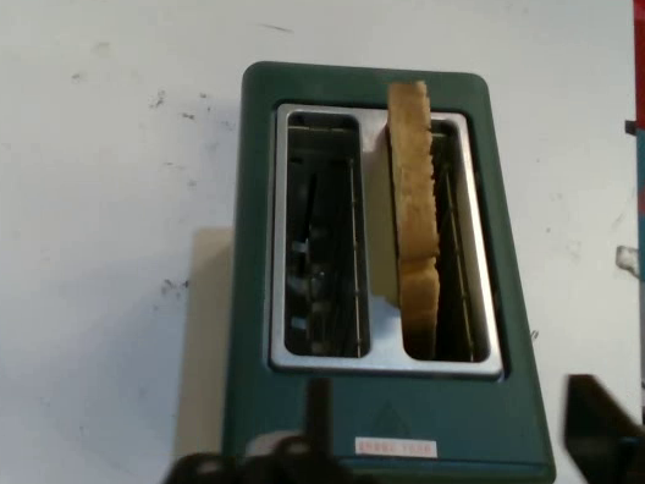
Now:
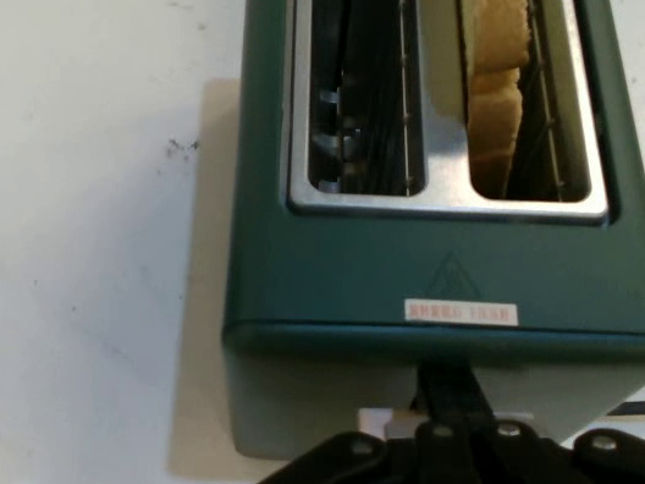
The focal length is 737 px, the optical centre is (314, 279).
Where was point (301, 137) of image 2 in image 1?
[279, 312]
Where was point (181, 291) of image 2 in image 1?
[173, 411]
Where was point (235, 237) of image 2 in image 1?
[230, 389]
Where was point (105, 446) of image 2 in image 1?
out of view
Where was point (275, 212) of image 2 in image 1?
[259, 370]
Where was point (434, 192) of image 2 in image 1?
[377, 355]
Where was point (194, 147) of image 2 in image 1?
[185, 285]
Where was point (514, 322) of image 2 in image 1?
[434, 454]
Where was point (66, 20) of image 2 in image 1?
[77, 177]
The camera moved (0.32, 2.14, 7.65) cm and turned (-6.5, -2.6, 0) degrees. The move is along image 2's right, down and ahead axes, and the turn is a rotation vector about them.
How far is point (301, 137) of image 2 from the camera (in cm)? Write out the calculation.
Match in image 1: (279, 312)
Lens distortion: small
With the camera's turn undone = (279, 312) rotated by (6.5, 2.6, 0) degrees = (312, 228)
Shift in y = 228 - 137 = 91 px
Pixels from centre = 228 - 279 = -51 px
Depth = (focal length * move down - pixels from centre * move ahead) / shift = (737 * 2.14 - (-51) * 7.65) / 91 = (1577.18 - (-390.15)) / 91 = 1967.33 / 91 = 21.6 cm
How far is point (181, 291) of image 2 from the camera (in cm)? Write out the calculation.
Match in image 1: (173, 411)
Lens distortion: small
With the camera's turn undone = (173, 411) rotated by (6.5, 2.6, 0) degrees = (209, 325)
Shift in y = 325 - 291 = 34 px
Pixels from centre = 325 - 279 = 46 px
Depth = (focal length * move down - pixels from centre * move ahead) / shift = (737 * 2.14 - 46 * 7.65) / 34 = (1577.18 - 351.9) / 34 = 1225.28 / 34 = 36.0 cm
